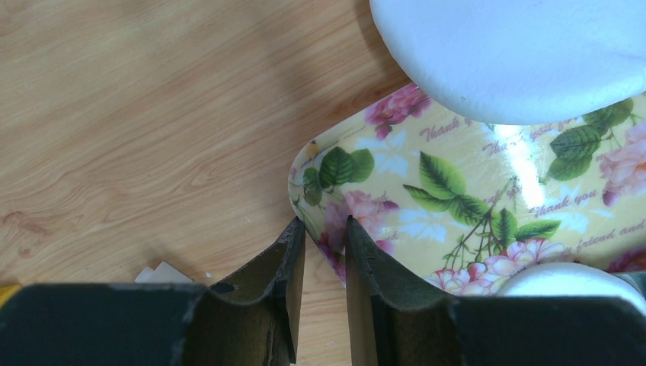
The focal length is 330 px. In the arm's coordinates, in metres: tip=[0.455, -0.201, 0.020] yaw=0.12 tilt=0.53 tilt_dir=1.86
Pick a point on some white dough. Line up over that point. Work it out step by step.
White dough: at (521, 62)
Where the gripper would land: (325, 224)
Offset right in the picture ≈ 0.058 m
Offset up in the picture ≈ 0.071 m
Picture right, in the arm's axes = (cos(yaw), sin(yaw)) = (cos(0.12), sin(0.12)) = (0.993, 0.120)
Picture up, in the arm's axes = (-sin(yaw), cos(yaw)) = (-0.120, 0.993)
Move = offset right × picture right + offset up × picture up = 0.058 × (0.993, 0.120) + 0.071 × (-0.120, 0.993) = (0.049, 0.077) m
Target = tip + move = (0.455, -0.201) + (0.049, 0.077) = (0.504, -0.124) m
Length of the move = √(0.049² + 0.077²) = 0.091 m
Lined up before the move (within 0.02 m)? 0.091 ≥ 0.02, so no
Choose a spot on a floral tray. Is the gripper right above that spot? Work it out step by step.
Floral tray: at (483, 200)
Where the gripper would land: (325, 224)
Offset right in the picture ≈ 0.067 m
Offset up in the picture ≈ 0.015 m
Picture right, in the arm's axes = (cos(yaw), sin(yaw)) = (cos(0.12), sin(0.12)) = (0.993, 0.120)
Picture up, in the arm's axes = (-sin(yaw), cos(yaw)) = (-0.120, 0.993)
Move = offset right × picture right + offset up × picture up = 0.067 × (0.993, 0.120) + 0.015 × (-0.120, 0.993) = (0.065, 0.023) m
Target = tip + move = (0.455, -0.201) + (0.065, 0.023) = (0.520, -0.178) m
Length of the move = √(0.065² + 0.023²) = 0.069 m
Lined up (within 0.02 m)? 0.069 ≥ 0.02, so no
